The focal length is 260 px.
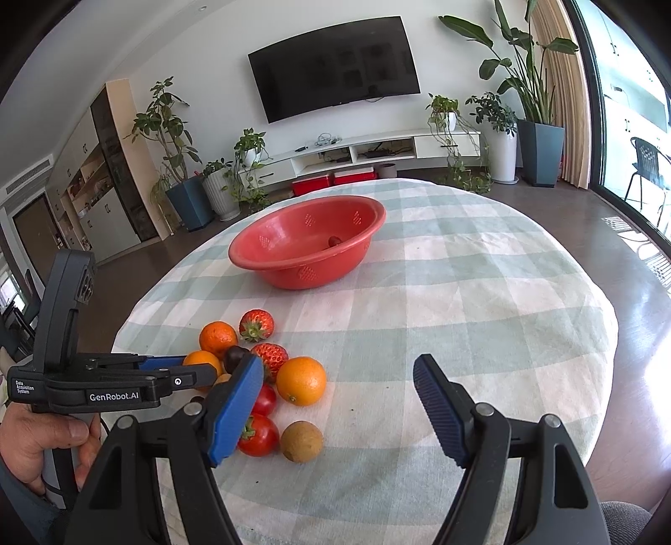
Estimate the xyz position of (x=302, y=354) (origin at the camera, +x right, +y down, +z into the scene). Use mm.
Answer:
(-29, 56, 221)

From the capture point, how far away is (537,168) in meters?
1.39

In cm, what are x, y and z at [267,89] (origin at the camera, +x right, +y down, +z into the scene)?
(-60.2, -177.5, 168.4)

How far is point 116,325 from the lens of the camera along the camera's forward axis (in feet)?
4.64

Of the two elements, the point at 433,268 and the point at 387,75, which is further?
the point at 387,75

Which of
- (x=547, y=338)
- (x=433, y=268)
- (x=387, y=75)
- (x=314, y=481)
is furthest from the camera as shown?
(x=387, y=75)

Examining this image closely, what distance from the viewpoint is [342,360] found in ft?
0.68

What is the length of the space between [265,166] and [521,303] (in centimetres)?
217.3

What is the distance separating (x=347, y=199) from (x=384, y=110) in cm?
203.0

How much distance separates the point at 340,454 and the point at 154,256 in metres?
2.90

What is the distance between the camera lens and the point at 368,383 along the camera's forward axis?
0.18 meters

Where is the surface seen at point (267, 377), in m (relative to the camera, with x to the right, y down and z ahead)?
(-0.054, 0.069, 0.190)

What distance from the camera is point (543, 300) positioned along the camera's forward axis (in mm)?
189

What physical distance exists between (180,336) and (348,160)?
2077 millimetres

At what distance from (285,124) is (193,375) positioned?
2.39 meters

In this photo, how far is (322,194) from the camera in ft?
1.88

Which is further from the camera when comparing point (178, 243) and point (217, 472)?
point (178, 243)

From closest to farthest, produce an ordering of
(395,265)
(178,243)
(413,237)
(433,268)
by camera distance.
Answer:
(433,268)
(395,265)
(413,237)
(178,243)

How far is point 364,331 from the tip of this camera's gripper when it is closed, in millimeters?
100

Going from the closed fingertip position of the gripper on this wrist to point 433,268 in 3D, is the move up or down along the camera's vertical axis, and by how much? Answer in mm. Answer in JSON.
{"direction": "up", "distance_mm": 61}

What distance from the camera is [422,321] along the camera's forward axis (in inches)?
8.58

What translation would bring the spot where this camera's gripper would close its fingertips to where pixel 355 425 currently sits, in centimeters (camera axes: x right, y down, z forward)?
(1.2, 5.6, 3.0)

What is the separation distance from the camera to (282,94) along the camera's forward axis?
1722 millimetres

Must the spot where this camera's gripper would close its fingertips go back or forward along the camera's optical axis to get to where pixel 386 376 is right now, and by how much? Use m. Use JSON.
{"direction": "forward", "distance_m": 0.056}

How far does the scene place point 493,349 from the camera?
0.569 feet

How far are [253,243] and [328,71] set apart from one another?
2126mm

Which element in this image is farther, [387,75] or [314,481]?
[387,75]
